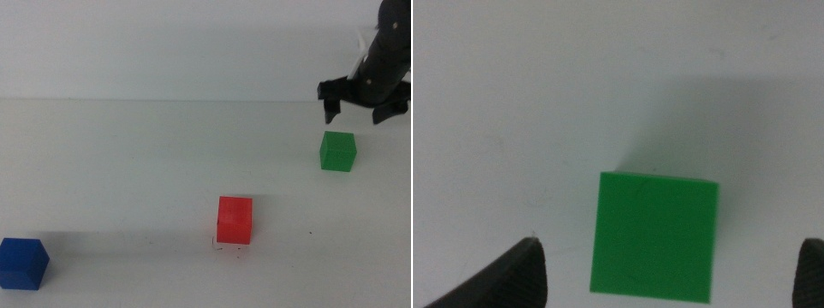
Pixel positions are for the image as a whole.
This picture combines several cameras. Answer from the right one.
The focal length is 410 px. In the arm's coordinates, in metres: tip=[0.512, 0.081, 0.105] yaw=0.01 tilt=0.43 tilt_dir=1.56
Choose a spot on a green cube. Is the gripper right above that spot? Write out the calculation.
Green cube: at (654, 236)
Going straight down, the gripper lands at: (660, 254)
Offset right in the image ≈ -0.003 m
Offset up in the image ≈ 0.007 m
Image right, in the arm's axes = (cos(yaw), sin(yaw)) = (cos(0.01), sin(0.01)) = (1.000, 0.010)
Image up, in the arm's axes = (-sin(yaw), cos(yaw)) = (-0.010, 1.000)
Move = offset right × image right + offset up × image up = -0.003 × (1.000, 0.010) + 0.007 × (-0.010, 1.000) = (-0.003, 0.007) m
Goal = tip + move = (0.512, 0.081) + (-0.003, 0.007) = (0.509, 0.088) m
Length of the move = √((-0.003)² + 0.007²) = 0.008 m
Lined up (within 0.02 m)? 0.008 < 0.02, so yes
